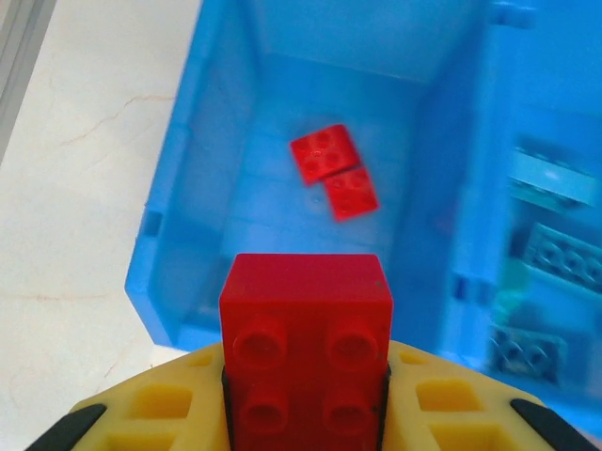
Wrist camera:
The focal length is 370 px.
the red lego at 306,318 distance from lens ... 6.6cm
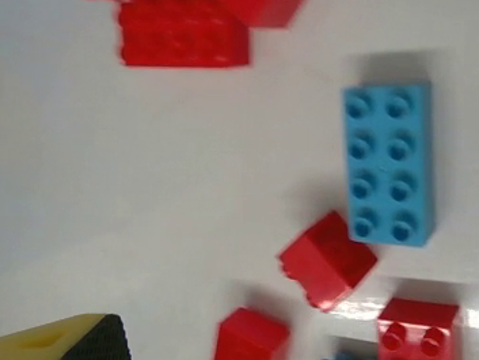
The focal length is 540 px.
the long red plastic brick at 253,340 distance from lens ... 25.5cm
